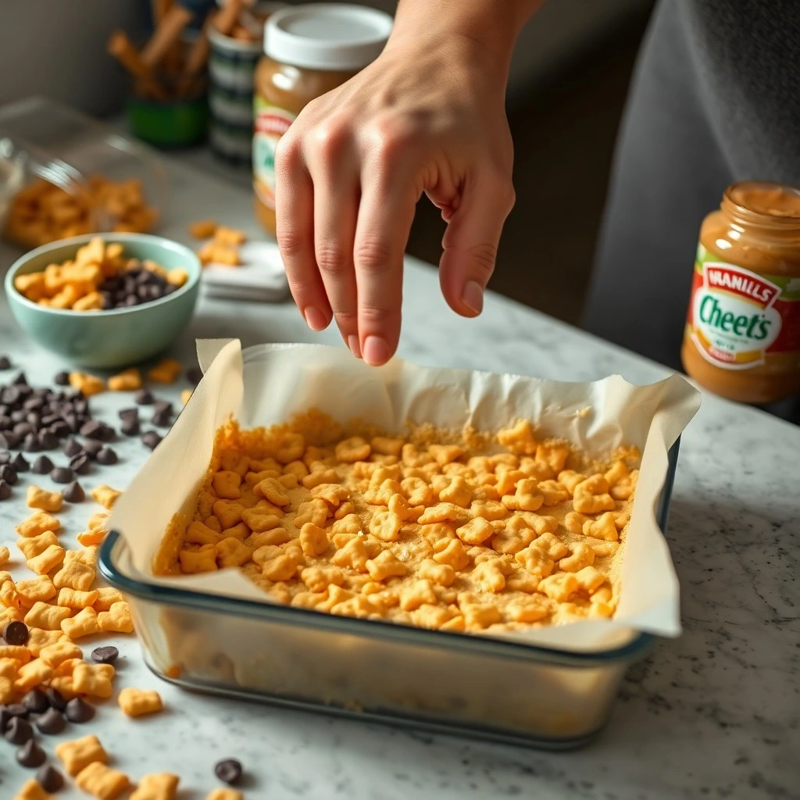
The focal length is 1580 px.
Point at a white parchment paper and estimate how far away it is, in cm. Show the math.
Pixel: (434, 404)
Endpoints: (174, 428), (662, 480)
Size in the image = √((662 - 174)² + (480 - 428)²) = 491 px
Real size ≈ 22.9 cm
Depth = focal length · real size / size in the image = 1580 · 22.9 / 491 = 73.7 cm
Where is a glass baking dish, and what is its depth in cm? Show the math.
Pixel: (375, 660)
Endpoints: (139, 628), (615, 692)
Size in the image = √((615 - 139)² + (692 - 628)²) = 480 px
Real size ≈ 18.6 cm
Depth = focal length · real size / size in the image = 1580 · 18.6 / 480 = 61.2 cm
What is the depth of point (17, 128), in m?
1.01
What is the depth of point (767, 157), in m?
0.87
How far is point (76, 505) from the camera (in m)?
0.75
